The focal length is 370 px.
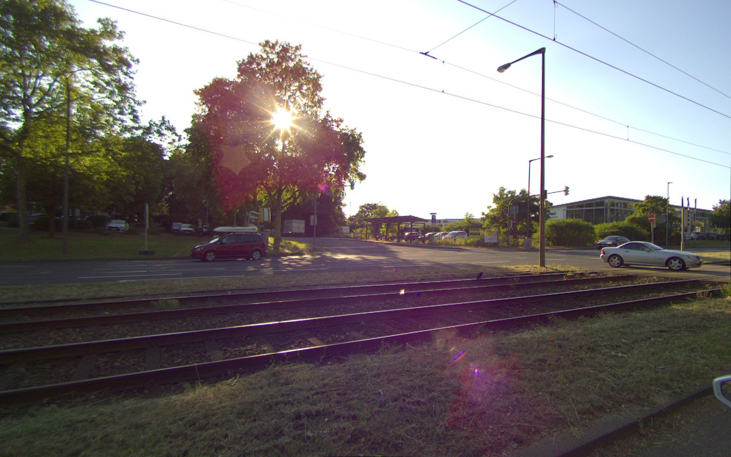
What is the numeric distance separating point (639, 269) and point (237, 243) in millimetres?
20278

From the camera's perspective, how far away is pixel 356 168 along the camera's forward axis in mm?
46608

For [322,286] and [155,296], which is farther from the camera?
[322,286]

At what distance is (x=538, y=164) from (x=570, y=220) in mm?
38213

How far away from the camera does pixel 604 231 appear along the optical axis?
57248 mm

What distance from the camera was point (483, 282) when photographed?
12.5m

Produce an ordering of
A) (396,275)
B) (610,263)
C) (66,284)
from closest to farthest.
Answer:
(66,284) < (396,275) < (610,263)

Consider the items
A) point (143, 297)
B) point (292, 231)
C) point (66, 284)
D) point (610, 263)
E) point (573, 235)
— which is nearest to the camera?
point (143, 297)

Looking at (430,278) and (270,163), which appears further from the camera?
(270,163)

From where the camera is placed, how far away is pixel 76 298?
25.9 ft

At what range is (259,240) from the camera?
23300 mm

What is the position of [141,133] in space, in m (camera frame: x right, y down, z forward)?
(-15.60, -6.49, 25.83)

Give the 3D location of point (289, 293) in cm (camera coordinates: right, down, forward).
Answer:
(-203, 152, 963)

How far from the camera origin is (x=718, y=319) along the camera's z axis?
6076 mm

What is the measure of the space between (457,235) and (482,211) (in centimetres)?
454

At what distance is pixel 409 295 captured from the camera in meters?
9.12

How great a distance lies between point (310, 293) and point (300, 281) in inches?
40.0

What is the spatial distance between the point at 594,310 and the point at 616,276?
30.7 feet

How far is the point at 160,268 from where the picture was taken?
49.2ft

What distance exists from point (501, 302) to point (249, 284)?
6345mm

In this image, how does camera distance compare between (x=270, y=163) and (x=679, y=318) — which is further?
(x=270, y=163)

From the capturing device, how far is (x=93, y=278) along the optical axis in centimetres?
1135

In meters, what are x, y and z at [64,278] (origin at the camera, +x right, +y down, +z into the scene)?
(-9.06, 1.37, 11.17)
